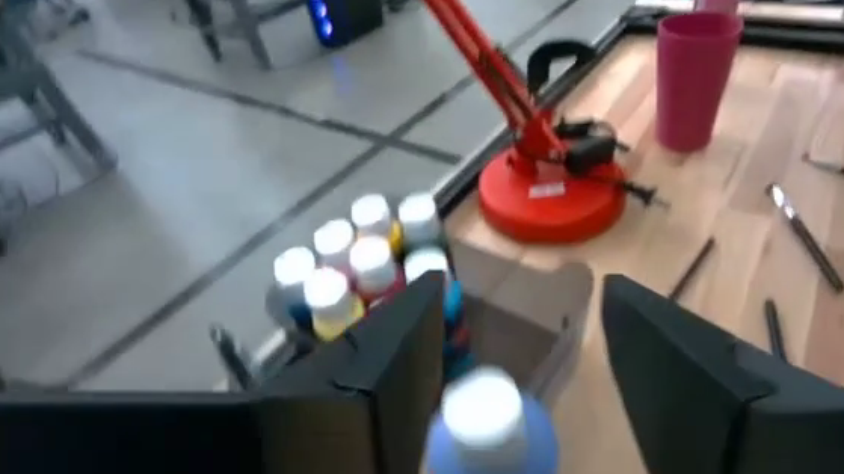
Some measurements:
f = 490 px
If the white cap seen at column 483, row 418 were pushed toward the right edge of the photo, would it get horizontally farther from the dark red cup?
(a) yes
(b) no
(b) no
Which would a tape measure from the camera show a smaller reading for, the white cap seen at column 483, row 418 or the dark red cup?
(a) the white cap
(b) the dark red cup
(a) the white cap
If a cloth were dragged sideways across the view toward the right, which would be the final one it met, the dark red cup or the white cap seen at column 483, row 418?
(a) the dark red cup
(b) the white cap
(a) the dark red cup
